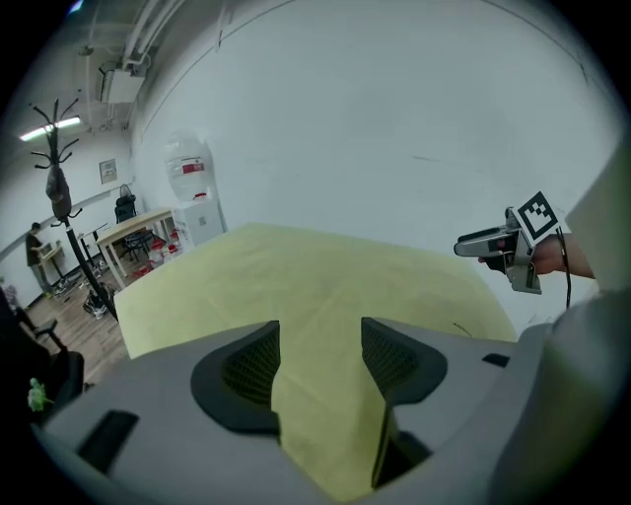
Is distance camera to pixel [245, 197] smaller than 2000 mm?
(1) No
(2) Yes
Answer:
2
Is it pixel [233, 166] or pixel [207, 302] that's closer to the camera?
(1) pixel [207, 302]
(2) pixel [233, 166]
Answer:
1
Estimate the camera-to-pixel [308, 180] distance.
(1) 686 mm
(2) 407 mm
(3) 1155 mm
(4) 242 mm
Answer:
1
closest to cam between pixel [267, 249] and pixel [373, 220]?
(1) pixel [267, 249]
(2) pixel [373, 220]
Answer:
1
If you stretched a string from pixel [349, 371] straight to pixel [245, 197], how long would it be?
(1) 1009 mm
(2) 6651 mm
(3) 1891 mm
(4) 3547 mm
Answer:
1
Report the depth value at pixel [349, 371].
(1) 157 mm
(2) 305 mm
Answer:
1
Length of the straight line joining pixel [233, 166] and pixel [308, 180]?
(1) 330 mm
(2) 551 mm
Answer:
2
